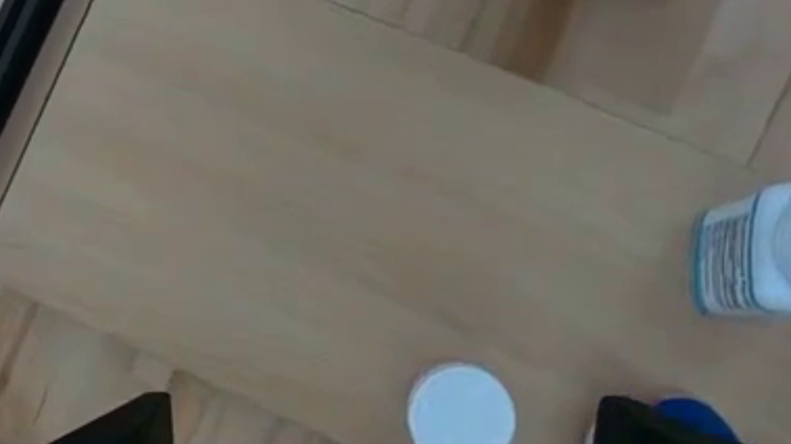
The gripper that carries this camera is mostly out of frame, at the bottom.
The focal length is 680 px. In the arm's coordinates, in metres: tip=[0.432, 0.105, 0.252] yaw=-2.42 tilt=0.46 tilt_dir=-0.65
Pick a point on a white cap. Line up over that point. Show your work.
White cap: at (460, 411)
Going straight down, the gripper lands at: (405, 407)
Error right in the picture ≈ 0.020 m
Error up in the picture ≈ -0.002 m
Picture right, in the arm's axes = (cos(yaw), sin(yaw)) = (cos(-2.42), sin(-2.42)) = (-0.751, -0.661)
Picture up, in the arm's axes = (-sin(yaw), cos(yaw)) = (0.661, -0.751)
Move = error right * picture right + error up * picture up = 0.020 * (-0.751, -0.661) + (-0.002) * (0.661, -0.751) = (-0.016, -0.012) m
New position = tip + move = (0.432, 0.105) + (-0.016, -0.012) = (0.416, 0.093) m
Distance to move = sqrt((-0.016)^2 + (-0.012)^2) = 0.02000 m
Lined up already (within 0.02 m)? 0.02000 >= 0.02, so no
